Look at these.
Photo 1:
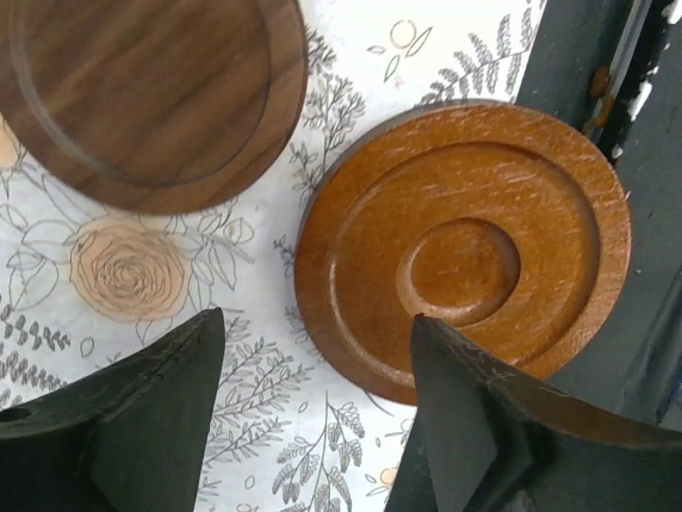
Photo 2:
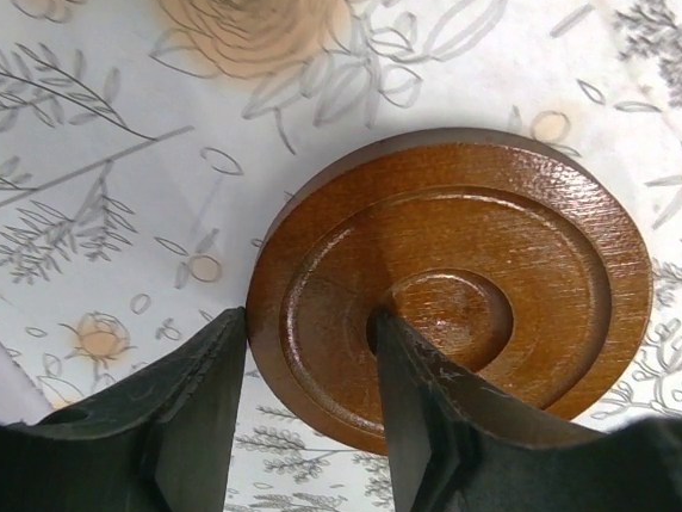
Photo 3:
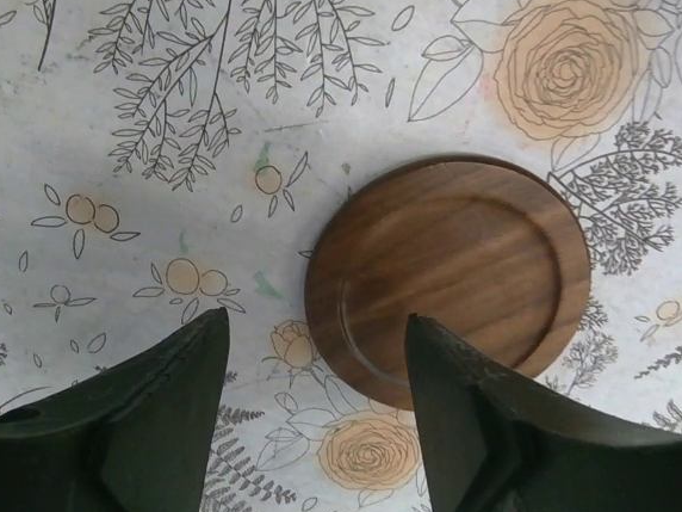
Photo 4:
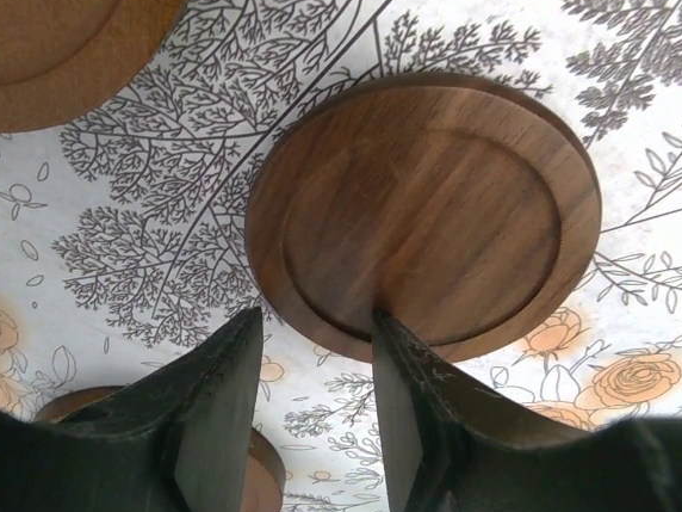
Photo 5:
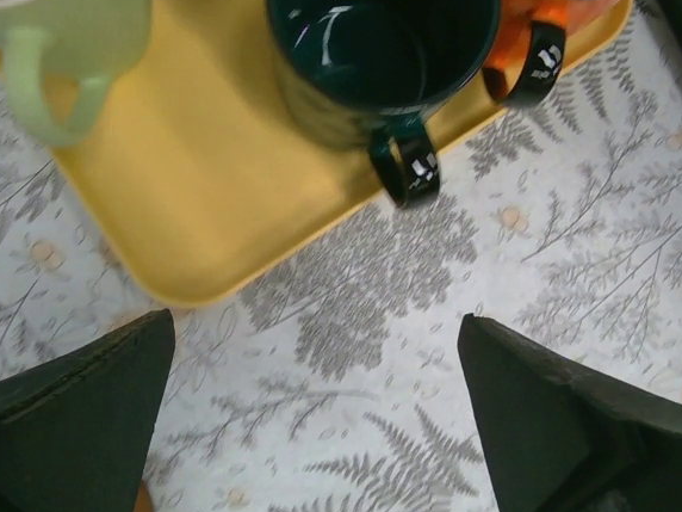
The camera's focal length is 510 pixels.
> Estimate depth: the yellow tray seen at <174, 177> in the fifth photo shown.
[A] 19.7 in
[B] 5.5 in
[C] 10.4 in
[C] 10.4 in
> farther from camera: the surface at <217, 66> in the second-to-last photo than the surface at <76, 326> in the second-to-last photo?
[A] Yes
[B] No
[B] No
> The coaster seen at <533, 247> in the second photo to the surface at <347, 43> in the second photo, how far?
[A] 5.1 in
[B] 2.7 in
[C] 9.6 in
[B] 2.7 in
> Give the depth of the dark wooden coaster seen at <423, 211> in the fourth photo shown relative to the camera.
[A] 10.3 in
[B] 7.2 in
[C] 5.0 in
[C] 5.0 in
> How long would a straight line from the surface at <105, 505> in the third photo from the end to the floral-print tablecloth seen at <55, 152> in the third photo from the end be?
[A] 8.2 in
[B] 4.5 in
[B] 4.5 in
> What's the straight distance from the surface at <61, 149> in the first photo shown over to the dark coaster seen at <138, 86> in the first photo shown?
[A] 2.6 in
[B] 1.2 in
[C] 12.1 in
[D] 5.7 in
[B] 1.2 in
